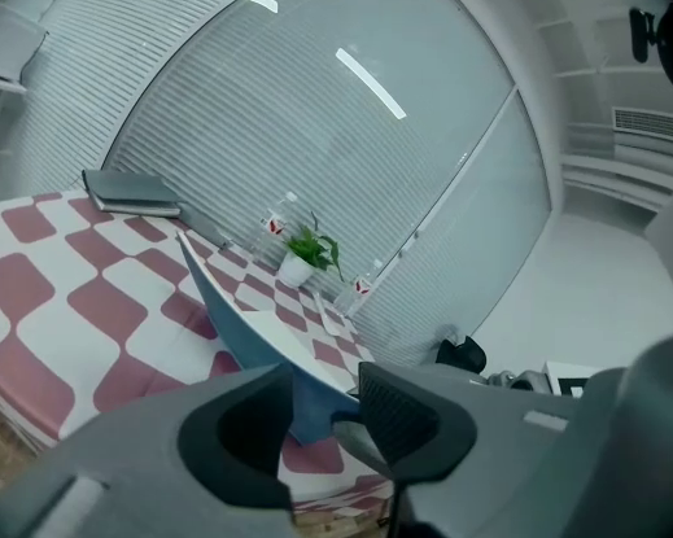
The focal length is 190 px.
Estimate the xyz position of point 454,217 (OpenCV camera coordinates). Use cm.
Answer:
(56.7, -24.9, 85.1)

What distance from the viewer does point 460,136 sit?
70.7 cm

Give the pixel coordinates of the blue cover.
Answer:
[302,396]

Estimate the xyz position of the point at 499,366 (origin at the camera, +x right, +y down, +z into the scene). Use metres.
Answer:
(1.262, 0.740, 1.170)

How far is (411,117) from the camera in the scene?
618mm

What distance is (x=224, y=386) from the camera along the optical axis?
2.63 inches

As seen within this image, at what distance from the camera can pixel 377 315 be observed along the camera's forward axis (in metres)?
0.910

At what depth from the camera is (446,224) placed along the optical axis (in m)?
0.851

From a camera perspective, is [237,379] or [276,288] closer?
[237,379]

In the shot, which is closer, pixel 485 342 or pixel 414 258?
pixel 414 258

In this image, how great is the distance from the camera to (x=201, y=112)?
41.9cm

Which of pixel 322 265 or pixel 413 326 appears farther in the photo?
pixel 413 326

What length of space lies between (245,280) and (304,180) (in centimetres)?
37.7

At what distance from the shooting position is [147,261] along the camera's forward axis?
23.1 centimetres

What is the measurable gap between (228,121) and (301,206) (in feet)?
1.177

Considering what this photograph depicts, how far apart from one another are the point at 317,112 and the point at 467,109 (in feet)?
2.369

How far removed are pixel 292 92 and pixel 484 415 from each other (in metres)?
0.762

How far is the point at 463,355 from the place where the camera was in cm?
115.9
